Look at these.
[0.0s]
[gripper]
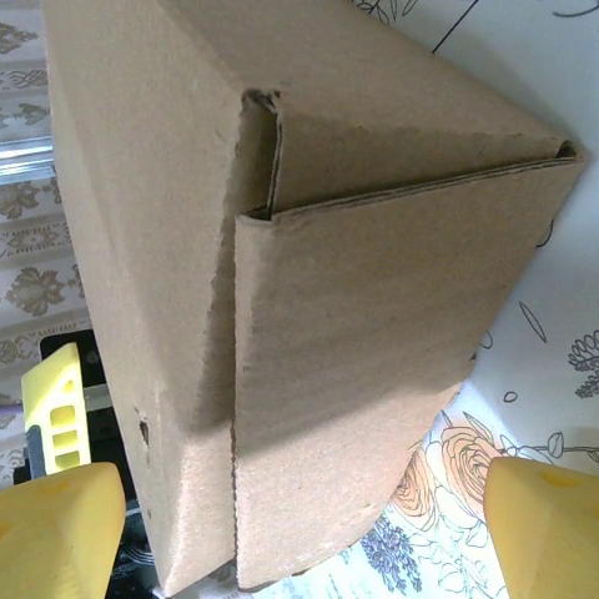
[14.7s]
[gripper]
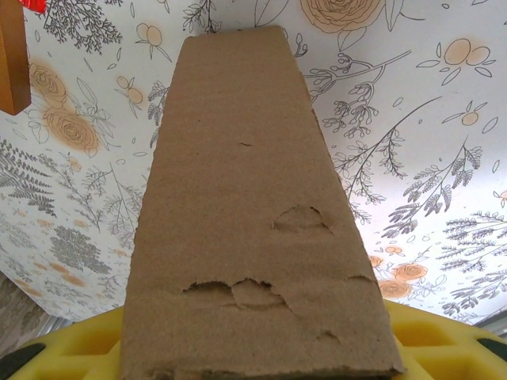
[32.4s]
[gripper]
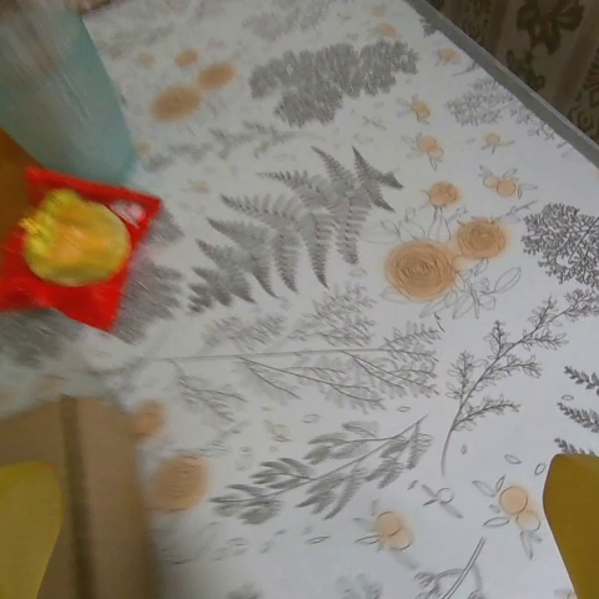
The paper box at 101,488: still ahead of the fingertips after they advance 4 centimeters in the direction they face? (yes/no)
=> yes
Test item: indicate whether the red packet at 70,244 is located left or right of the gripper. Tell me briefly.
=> Should be left.
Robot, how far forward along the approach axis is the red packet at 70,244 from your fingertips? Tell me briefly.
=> Around 21.0 centimeters forward.
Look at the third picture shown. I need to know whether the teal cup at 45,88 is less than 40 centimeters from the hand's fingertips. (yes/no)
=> yes
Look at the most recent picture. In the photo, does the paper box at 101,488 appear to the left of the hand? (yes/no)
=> yes
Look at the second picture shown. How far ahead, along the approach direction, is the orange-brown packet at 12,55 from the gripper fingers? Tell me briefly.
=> About 14.0 centimeters, forward only.
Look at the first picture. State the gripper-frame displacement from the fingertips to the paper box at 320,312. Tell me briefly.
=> Shift 0.1 centimeters right, 4.5 centimeters up and 1.6 centimeters back.
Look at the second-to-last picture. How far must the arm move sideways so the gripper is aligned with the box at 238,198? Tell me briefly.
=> 0.6 centimeters left or so.
